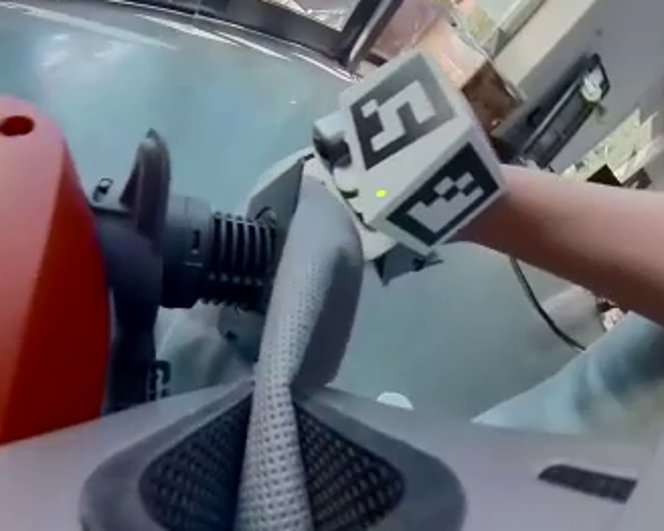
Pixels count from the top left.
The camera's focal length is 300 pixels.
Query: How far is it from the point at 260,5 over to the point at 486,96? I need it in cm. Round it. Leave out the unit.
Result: 110
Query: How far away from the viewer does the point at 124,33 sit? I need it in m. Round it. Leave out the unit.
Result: 0.67
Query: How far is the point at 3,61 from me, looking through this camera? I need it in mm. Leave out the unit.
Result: 387
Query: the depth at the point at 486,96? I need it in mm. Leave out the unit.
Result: 1313
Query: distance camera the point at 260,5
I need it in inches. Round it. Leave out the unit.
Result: 39
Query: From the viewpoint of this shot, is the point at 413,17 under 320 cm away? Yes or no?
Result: Yes
